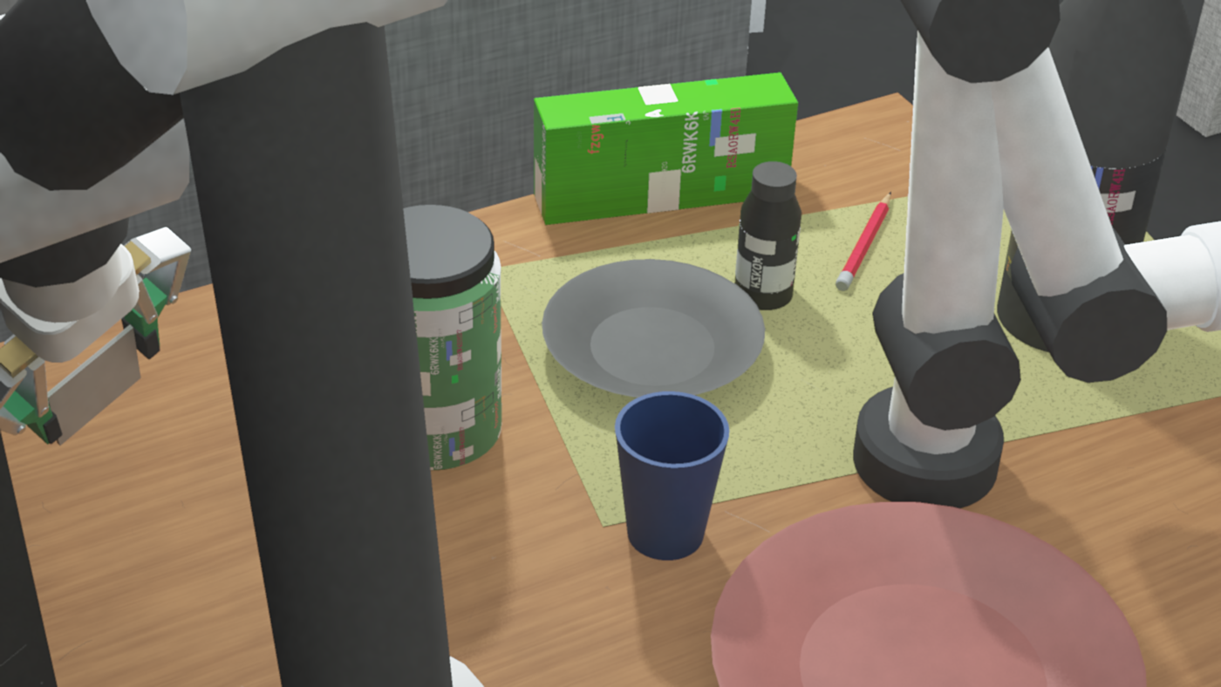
### Which one is less deep in the scene, the pencil at [862, 244] or pixel [44, 45]? Reply in plain English.
Of the pencil at [862, 244] and pixel [44, 45], nearest the camera position is pixel [44, 45].

### Depth order question: does the cup at [669, 491] come after the box at [658, 146] going away from the camera? Write 1 for yes and 0 for no.
0

### From where the camera is, is pixel [297, 326] the more distant one compared to the bottle at [769, 236]? Write 1 for yes and 0 for no.
0

